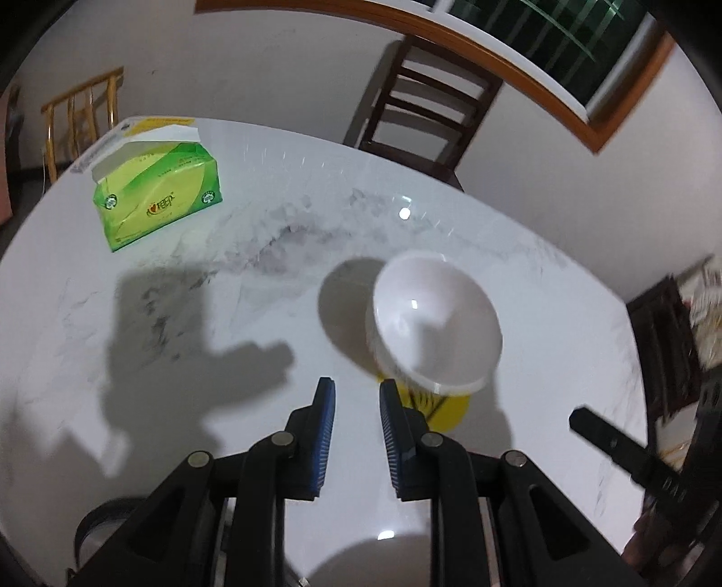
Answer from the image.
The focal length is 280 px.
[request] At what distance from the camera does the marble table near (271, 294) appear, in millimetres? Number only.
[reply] 233
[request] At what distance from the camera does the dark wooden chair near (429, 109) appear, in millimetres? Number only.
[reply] 698
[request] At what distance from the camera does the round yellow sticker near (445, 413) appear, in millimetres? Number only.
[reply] 228
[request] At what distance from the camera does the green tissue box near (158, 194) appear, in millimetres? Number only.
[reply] 192
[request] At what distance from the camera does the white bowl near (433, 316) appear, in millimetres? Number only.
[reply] 265
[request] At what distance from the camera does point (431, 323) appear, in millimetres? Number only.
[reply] 264
